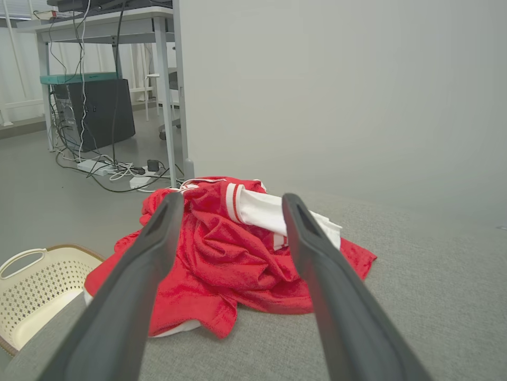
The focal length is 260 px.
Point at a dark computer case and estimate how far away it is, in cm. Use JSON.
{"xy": [101, 89], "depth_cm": 176.2}
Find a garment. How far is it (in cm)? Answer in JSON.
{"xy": [232, 270], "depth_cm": 24.4}
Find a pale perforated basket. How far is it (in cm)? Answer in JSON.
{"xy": [21, 298], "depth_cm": 68.3}
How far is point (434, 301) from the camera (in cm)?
25.5
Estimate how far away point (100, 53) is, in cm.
224.6
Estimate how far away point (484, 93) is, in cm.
54.8
